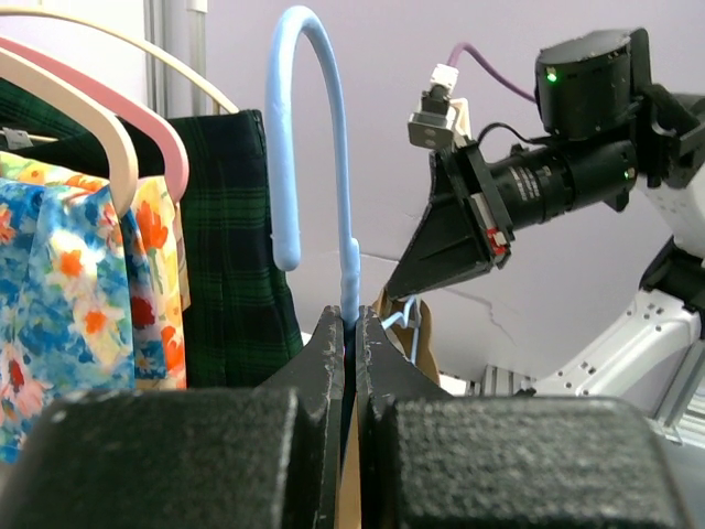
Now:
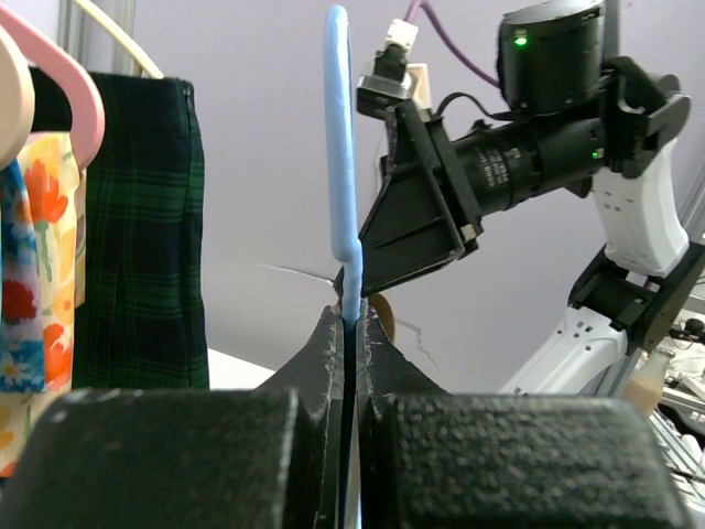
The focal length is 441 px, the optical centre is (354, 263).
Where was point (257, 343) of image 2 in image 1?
hidden
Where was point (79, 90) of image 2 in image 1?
[167, 142]
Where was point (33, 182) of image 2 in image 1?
[143, 219]
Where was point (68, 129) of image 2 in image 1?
[163, 173]
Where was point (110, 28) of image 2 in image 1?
[188, 74]
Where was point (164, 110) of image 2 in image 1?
[236, 139]
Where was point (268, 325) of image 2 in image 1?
hidden
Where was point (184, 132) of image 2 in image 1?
[254, 155]
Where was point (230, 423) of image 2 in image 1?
on the gripper
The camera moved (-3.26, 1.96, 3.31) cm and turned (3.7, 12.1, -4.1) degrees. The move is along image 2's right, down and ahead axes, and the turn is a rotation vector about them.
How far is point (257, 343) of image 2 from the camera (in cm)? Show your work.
Same point in image 1: hidden, so can't triangulate
Estimated depth ≈ 83.5 cm
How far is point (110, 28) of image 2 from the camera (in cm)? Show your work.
Same point in image 1: (188, 74)
Lens distortion: small
Corrected for the turn = (188, 74) rotated by (-3.7, -12.1, 4.1) degrees = (92, 73)
Disparity in y = 73 − 28 = 45 px
Pixels from centre = 73 − 263 = -190 px
Depth = (focal length × move down − pixels from centre × move ahead) ÷ disparity = (441 × 1.96 − (-190) × 3.31) ÷ 45 = (864.36 − (-628.9)) ÷ 45 = 1493.26 ÷ 45 = 33.2 cm
